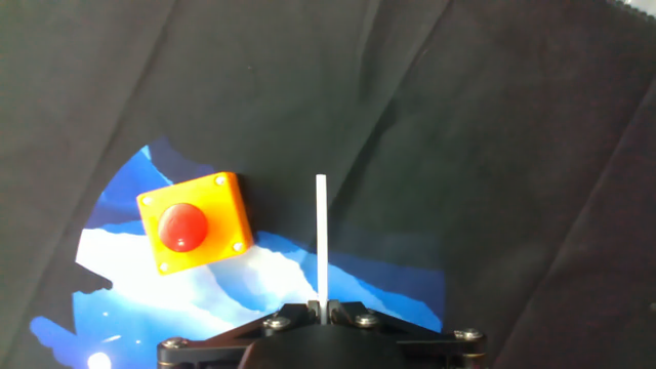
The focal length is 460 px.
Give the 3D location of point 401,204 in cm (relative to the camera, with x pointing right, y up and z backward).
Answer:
(6.7, -2.3, -44.5)

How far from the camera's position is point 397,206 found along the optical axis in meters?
0.445

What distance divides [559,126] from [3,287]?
1.841ft

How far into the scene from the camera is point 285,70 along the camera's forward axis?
448 millimetres

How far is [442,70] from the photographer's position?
0.443 m

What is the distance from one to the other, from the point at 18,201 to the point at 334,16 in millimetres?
358

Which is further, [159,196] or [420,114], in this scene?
[420,114]

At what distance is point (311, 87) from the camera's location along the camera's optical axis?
448 millimetres

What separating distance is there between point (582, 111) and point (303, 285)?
0.312 meters

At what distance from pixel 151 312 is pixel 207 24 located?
28.5 centimetres

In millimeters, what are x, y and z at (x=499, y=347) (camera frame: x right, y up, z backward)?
(160, -159, -441)

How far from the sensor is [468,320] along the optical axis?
17.42 inches

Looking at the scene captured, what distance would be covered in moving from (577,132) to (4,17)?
568mm

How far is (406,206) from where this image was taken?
0.445 metres

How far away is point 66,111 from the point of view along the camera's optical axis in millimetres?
456

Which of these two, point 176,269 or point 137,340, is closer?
point 176,269

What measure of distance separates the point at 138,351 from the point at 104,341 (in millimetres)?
36

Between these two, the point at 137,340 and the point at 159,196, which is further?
the point at 137,340

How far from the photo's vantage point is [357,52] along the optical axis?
446 millimetres

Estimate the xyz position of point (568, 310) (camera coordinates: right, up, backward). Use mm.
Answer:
(223, -122, -438)

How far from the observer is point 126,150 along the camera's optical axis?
455mm
